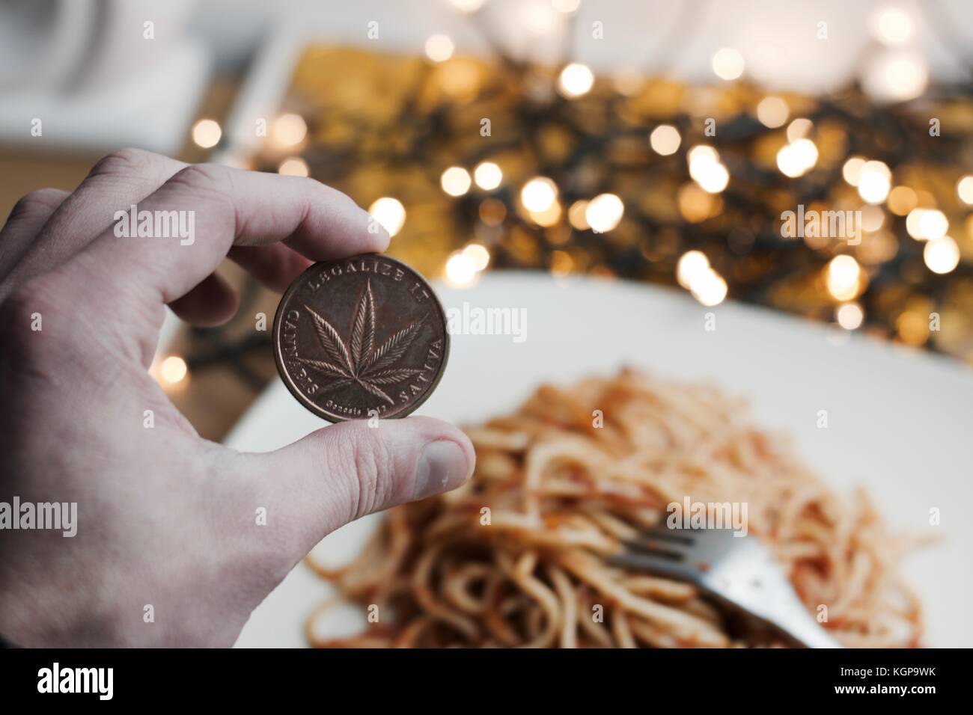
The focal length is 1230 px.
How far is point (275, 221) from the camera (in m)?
0.301
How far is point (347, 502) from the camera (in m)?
0.277
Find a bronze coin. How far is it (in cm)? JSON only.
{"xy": [361, 337], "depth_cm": 30.8}
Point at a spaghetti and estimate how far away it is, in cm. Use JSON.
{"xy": [604, 501], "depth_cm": 39.5}
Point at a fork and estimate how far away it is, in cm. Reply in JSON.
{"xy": [729, 579], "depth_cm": 36.3}
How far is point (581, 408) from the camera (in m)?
0.420
